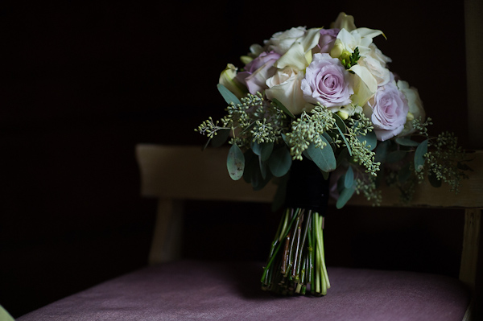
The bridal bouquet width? 32 centimetres
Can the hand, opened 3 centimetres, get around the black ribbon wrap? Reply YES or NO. NO
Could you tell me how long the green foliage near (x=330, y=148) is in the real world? 31 centimetres
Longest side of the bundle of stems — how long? 10 centimetres
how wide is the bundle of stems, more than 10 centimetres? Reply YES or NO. NO
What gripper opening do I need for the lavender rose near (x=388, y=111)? 7 centimetres
